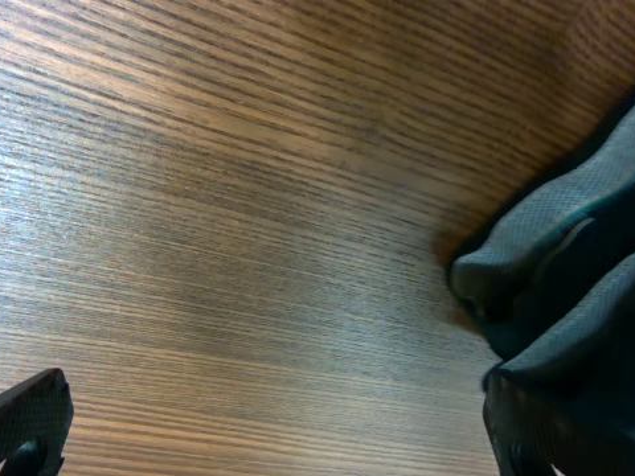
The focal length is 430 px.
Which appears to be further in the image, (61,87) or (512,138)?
(512,138)

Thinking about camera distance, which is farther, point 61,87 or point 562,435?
point 61,87

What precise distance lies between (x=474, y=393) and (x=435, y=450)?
0.168 feet

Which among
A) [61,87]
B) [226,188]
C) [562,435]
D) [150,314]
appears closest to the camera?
[562,435]

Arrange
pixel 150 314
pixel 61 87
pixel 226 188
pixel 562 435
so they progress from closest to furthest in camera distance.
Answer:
pixel 562 435
pixel 61 87
pixel 226 188
pixel 150 314

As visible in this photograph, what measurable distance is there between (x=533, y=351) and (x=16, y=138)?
184mm

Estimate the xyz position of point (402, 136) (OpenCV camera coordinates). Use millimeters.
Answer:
(24, -29, 127)

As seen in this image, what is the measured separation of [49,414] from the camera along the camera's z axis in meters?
0.08

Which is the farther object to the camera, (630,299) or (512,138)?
(630,299)

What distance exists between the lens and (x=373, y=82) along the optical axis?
0.379 ft

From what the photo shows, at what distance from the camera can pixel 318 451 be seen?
0.720 ft

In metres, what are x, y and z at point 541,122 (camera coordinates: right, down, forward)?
(0.066, -0.035, 0.133)

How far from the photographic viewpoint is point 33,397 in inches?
3.03

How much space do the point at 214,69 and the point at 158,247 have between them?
5.8 centimetres

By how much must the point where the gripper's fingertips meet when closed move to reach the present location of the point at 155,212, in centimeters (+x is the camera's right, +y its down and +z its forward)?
(-3.9, -4.2, 2.9)

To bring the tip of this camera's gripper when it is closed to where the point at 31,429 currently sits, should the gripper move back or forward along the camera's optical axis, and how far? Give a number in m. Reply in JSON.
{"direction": "back", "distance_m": 0.019}

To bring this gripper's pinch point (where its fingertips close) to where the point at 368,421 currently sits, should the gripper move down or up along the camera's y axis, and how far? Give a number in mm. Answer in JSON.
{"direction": "down", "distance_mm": 55}

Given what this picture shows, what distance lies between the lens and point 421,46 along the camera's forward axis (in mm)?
113

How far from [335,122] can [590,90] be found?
0.247ft

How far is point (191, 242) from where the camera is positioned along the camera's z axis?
0.435 feet

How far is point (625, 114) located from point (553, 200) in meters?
0.03

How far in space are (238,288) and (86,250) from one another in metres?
0.05

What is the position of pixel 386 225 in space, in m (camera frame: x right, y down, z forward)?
(0.022, -0.004, 0.144)

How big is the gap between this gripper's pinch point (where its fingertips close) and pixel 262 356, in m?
0.08

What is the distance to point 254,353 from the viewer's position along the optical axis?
16.8cm

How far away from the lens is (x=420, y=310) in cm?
17.1

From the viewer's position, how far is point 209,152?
0.384 feet
